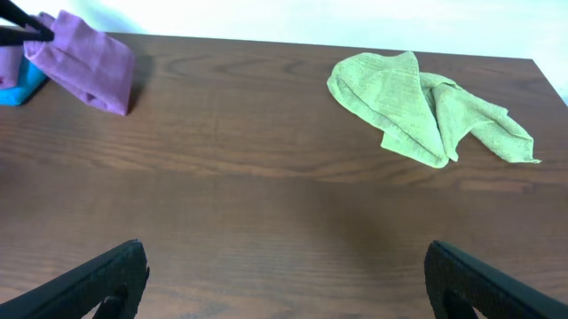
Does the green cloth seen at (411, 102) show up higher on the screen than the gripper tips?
yes
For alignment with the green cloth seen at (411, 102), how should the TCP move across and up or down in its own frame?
right: 21 cm; down: 4 cm
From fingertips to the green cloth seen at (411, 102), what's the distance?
around 45 cm
